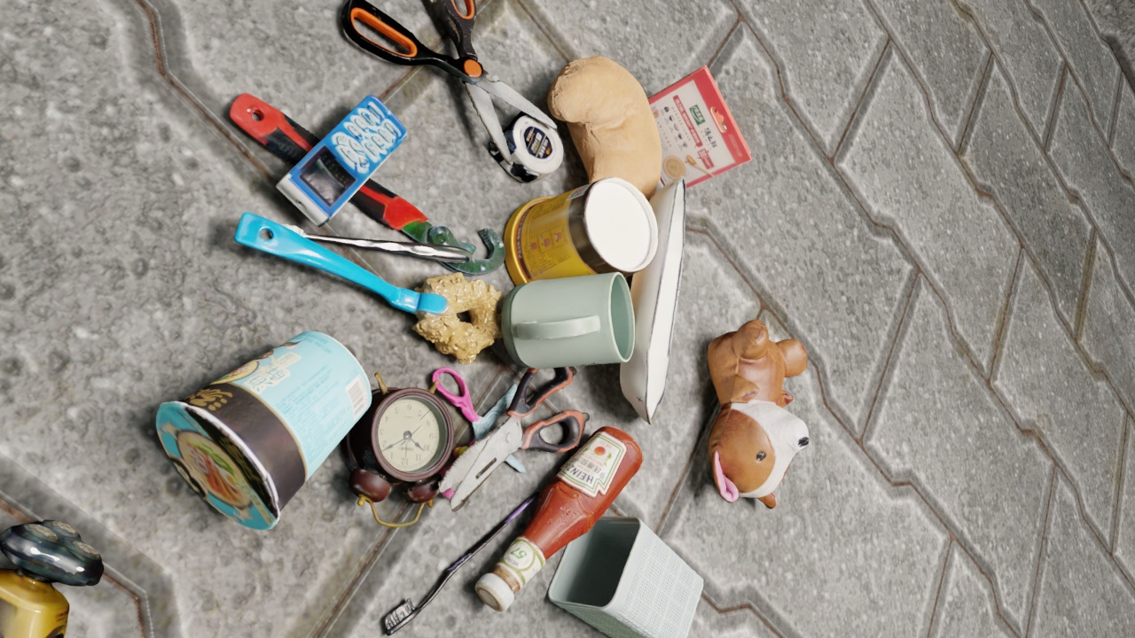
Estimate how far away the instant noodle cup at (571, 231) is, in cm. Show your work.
Edge pixels: (503, 236), (656, 222)
Physical size ≈ 15.1 cm
Size in pixels = √((656 − 503)² + (236 − 222)²) = 154 px
Focal length ≈ 810 px
Depth = focal length × physical size / size in pixels = 810 × 15.1 / 154 = 79.4 cm
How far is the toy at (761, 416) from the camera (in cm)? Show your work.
Edge pixels: (759, 321), (758, 500)
Physical size ≈ 20.0 cm
Size in pixels = √((759 − 758)² + (500 − 321)²) = 179 px
Depth = focal length × physical size / size in pixels = 810 × 20.0 / 179 = 90.5 cm
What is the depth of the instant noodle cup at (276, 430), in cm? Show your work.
Edge pixels: (183, 479), (370, 383)
Physical size ≈ 15.3 cm
Size in pixels = √((370 − 183)² + (479 − 383)²) = 210 px
Depth = focal length × physical size / size in pixels = 810 × 15.3 / 210 = 59.0 cm
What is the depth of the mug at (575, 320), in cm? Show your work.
Edge pixels: (500, 320), (634, 320)
Physical size ≈ 12.1 cm
Size in pixels = 634 − 500 = 134 px
Depth = focal length × physical size / size in pixels = 810 × 12.1 / 134 = 73.1 cm
